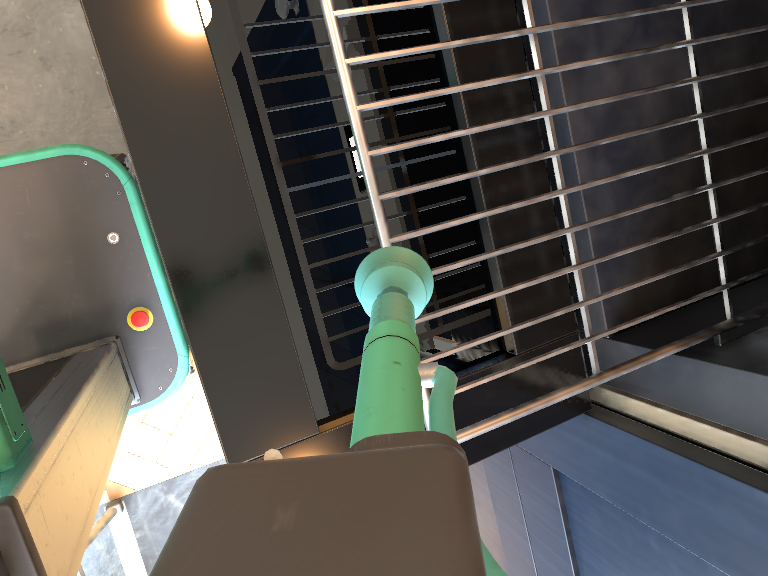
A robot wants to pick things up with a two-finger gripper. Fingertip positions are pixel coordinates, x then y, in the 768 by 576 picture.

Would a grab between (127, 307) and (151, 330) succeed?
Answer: Yes

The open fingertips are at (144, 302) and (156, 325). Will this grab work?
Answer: No

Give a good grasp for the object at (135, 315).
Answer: [[126, 312], [154, 324]]

